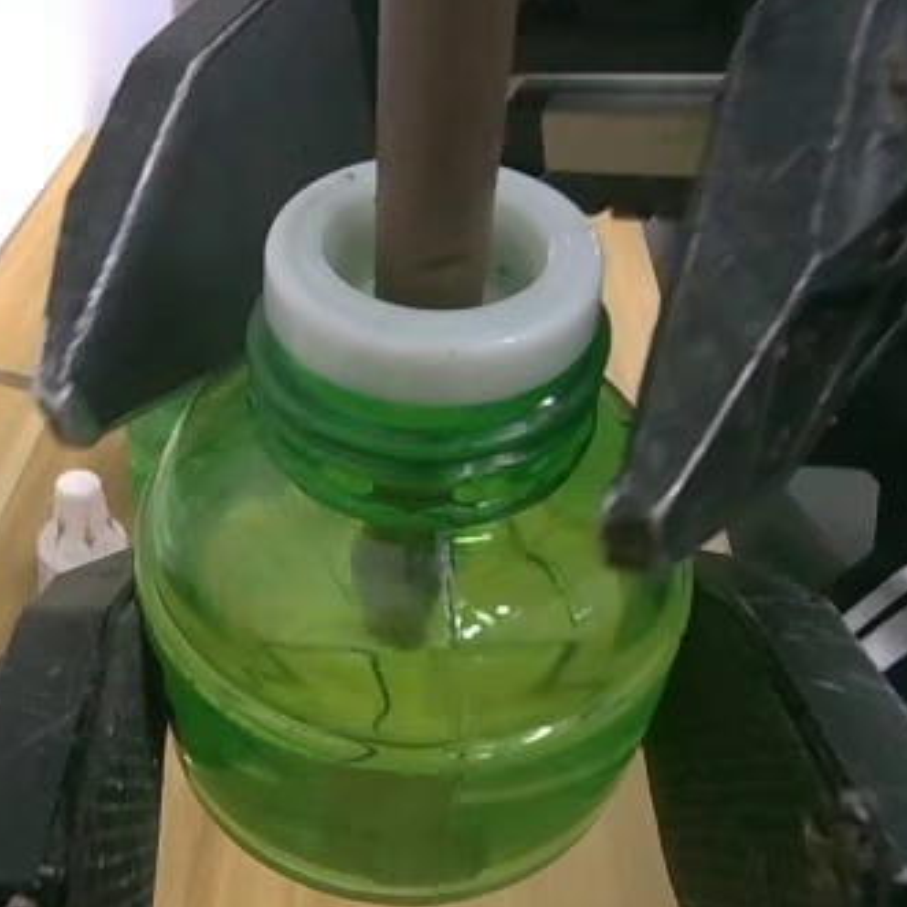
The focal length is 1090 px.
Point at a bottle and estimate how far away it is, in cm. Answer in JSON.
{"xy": [412, 667], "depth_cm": 7.0}
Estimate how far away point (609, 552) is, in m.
0.07
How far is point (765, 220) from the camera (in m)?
0.06
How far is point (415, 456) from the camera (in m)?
0.06
